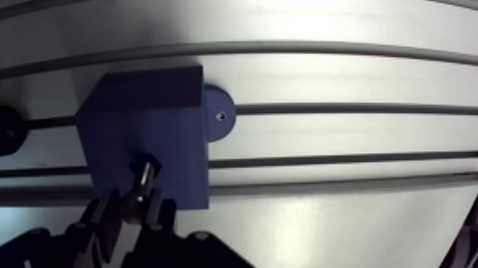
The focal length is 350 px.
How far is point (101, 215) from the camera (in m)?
0.15
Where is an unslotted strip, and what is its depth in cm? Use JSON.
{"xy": [258, 15], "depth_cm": 22.0}
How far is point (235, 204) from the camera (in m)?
0.31
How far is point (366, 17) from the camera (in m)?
0.21
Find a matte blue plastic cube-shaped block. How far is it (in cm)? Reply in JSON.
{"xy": [140, 117], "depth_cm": 19.2}
